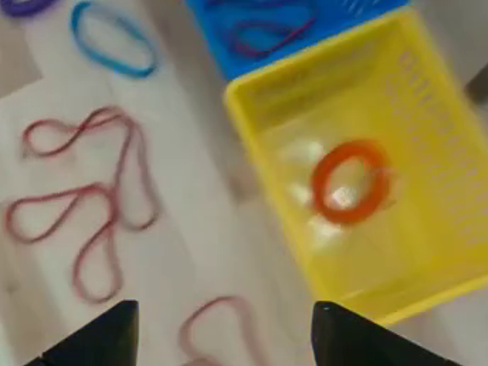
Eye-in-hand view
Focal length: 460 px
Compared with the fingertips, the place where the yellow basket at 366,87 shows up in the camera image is higher.
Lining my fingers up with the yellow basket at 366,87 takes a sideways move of 11.1 cm right.
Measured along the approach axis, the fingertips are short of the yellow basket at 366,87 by 22.3 cm.
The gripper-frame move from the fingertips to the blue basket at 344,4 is 9.9 cm right, 9.5 cm up and 25.0 cm forward.
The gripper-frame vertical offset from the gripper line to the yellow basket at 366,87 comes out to 4.3 cm up.
